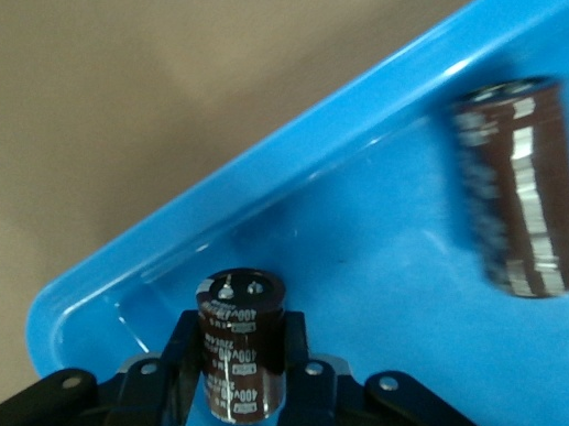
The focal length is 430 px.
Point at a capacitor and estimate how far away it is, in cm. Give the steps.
Position in the image: (239, 301)
Edges: (240, 269), (240, 423)
Size in pixels = 423 - 269 = 154 px
True size: about 5.2 cm
Depth = focal length * true size / size in pixels = 430 * 5.2 / 154 = 14.5 cm
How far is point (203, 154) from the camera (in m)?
0.16
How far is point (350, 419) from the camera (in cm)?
10.6
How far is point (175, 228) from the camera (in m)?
0.14
